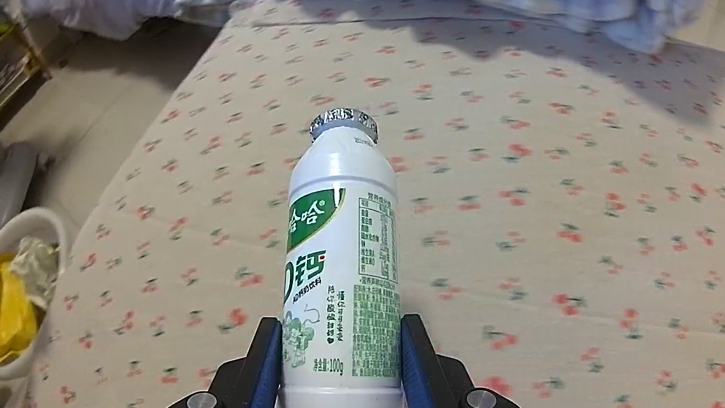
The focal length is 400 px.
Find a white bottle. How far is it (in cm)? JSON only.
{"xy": [340, 399], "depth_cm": 9.4}
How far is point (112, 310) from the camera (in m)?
0.245
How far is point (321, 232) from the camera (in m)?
0.113
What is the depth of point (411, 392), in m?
0.091
